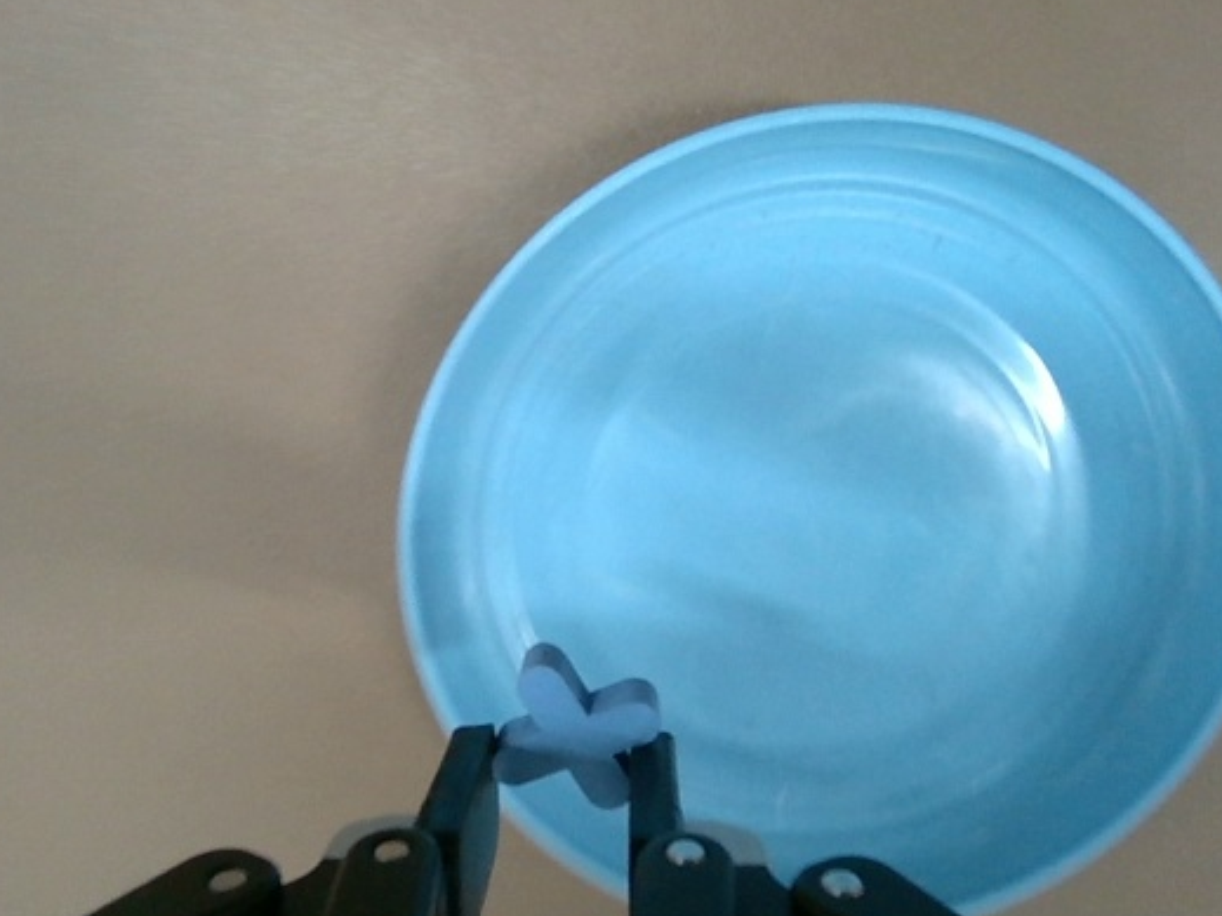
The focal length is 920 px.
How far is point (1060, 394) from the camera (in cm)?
21.7
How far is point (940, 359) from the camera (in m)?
0.22
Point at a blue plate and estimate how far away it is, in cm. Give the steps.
Pixel: (858, 427)
Opposite edges: (714, 817), (1016, 130)
Span in the image = √((1016 - 714)² + (817 - 130)²) = 750 px
Actual span ≈ 18.1 cm
Distance = focal length × actual span / span in the image = 920 × 18.1 / 750 = 22.2 cm
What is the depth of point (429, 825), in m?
0.13
